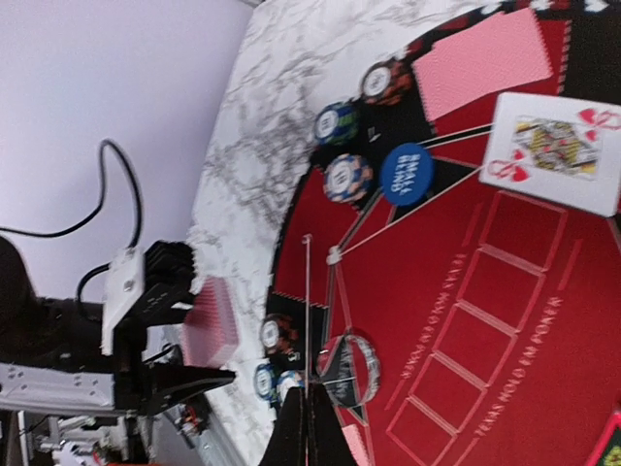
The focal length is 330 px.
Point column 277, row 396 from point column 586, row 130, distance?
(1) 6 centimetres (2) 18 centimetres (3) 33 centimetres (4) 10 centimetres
(3)
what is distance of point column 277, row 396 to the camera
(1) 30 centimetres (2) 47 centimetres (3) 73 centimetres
(1)
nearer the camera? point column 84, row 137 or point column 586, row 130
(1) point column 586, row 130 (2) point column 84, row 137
(1)
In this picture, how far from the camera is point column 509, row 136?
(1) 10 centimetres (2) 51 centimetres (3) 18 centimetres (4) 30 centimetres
(3)
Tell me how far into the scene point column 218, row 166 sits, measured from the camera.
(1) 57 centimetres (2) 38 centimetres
(1)
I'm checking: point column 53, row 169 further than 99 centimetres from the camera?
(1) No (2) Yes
(1)
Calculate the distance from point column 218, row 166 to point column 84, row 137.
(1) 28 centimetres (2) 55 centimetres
(1)
